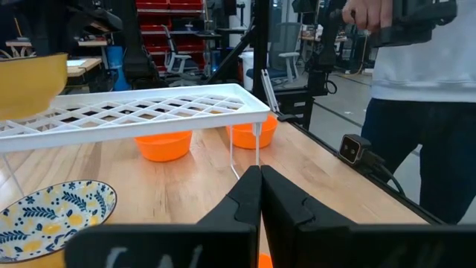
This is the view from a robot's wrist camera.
### Which side of the fingers is the floral mini bowl seen at (71, 205) on, and how far over?
22.5 centimeters left

### Give me the depth of the orange mini bowl seen at (162, 147).
~43.9 centimeters

### To center the gripper on the orange mini bowl seen at (162, 147), go left or right?
left

### Up or down from the gripper's aim in the wrist cam: how far to the floral mini bowl seen at (71, 205)?
13.1 centimeters down

### How far must the jaws travel forward to reach the level of the floral mini bowl seen at (71, 205)?
~15.8 centimeters

